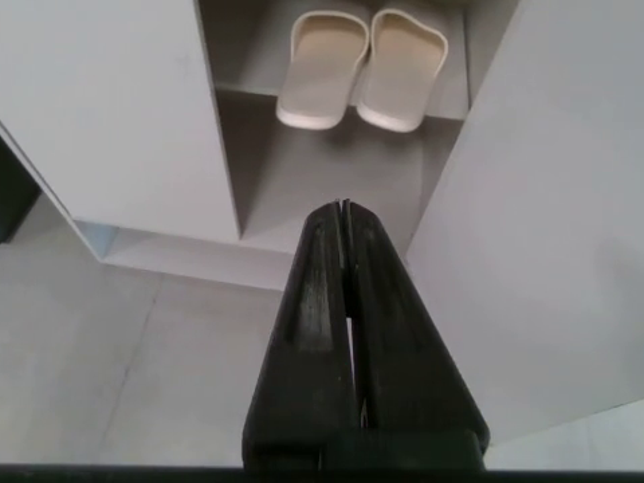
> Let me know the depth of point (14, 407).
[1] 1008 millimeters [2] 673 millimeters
[2] 673 millimeters
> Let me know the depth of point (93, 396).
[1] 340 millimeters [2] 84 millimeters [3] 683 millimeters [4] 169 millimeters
[3] 683 millimeters
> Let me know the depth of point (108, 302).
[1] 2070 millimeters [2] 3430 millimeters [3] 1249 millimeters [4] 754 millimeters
[4] 754 millimeters
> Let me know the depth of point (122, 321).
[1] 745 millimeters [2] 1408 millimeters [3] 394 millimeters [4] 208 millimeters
[1] 745 millimeters
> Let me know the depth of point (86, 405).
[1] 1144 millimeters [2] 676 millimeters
[2] 676 millimeters
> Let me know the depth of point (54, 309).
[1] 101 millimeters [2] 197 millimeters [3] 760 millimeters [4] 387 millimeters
[3] 760 millimeters
